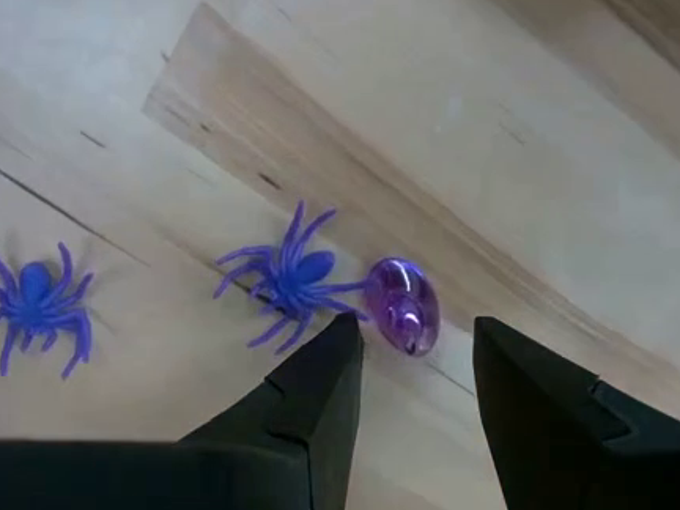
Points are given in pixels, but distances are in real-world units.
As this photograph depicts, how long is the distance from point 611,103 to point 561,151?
0.01 meters

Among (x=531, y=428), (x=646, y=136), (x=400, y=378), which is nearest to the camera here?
(x=531, y=428)

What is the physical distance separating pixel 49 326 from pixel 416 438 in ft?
0.29

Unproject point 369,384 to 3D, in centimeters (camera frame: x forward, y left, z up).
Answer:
(11.8, -0.7, -3.0)

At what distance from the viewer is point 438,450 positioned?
0.12 metres

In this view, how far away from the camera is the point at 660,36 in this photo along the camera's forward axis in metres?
0.09

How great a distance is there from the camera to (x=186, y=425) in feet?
0.41

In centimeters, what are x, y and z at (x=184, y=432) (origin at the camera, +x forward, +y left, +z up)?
(12.5, 3.7, -4.3)

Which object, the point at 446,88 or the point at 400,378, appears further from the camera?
the point at 400,378

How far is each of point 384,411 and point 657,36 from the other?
0.10 meters

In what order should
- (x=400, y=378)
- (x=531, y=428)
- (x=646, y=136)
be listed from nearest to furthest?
1. (x=531, y=428)
2. (x=646, y=136)
3. (x=400, y=378)

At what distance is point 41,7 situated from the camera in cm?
9.7

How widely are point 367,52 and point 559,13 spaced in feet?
0.12

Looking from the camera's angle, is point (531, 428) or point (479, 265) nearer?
point (531, 428)

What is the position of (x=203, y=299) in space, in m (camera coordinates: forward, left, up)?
(0.114, 0.029, -0.010)

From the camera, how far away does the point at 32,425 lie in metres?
0.13

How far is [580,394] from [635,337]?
55 mm

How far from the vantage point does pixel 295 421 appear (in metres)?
0.06

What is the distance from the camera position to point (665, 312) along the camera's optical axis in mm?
108

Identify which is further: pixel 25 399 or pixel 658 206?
pixel 25 399

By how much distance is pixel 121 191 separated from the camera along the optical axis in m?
0.11

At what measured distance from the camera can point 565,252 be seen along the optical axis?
0.346ft
